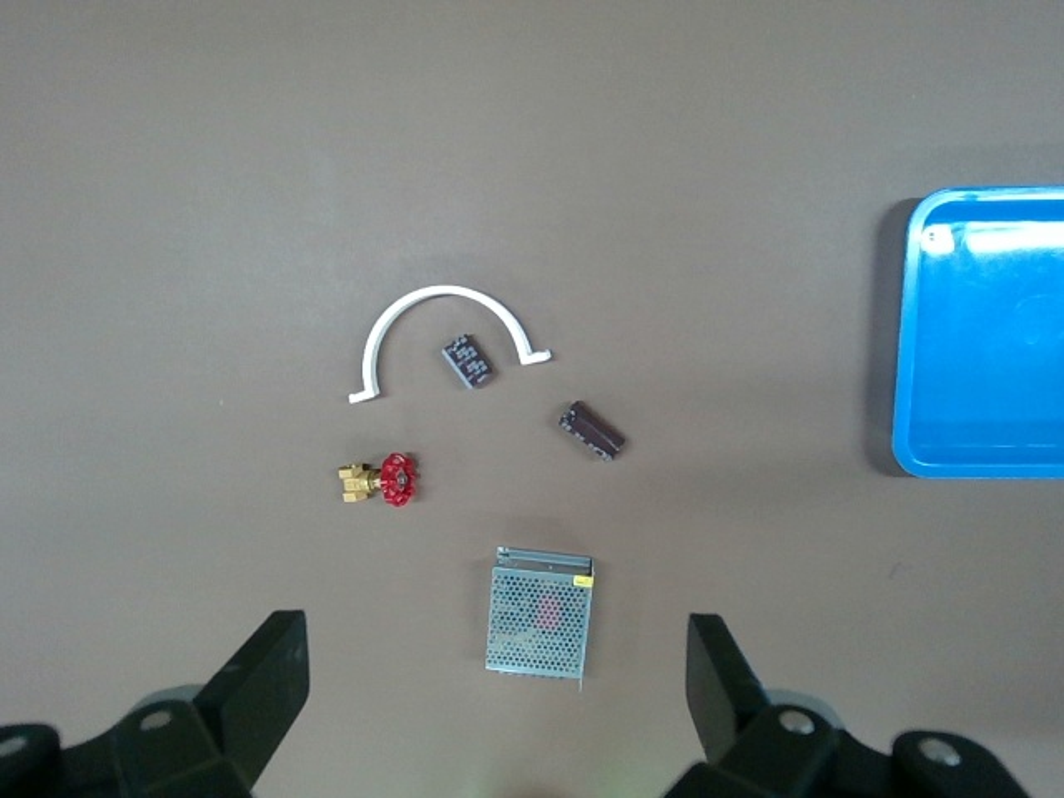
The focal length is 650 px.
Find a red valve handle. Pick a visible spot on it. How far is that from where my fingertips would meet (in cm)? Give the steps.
Where the fingertips would meet: at (496, 649), depth ≈ 16.4 cm
Red valve handle: at (396, 469), depth ≈ 62.3 cm
Forward = object depth - fingertip depth = 62.3 - 16.4 = 45.9 cm
Right of the fingertips ≈ -12.6 cm
Down from the fingertips ≈ -0.1 cm
Straight-line distance = √(forward² + right² + down²) = √(45.9² + (-12.6)² + (-0.1)²) = 47.6 cm
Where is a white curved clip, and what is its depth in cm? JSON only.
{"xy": [404, 303], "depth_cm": 61.7}
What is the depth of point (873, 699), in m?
0.670
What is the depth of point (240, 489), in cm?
67.1
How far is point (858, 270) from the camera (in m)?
0.610
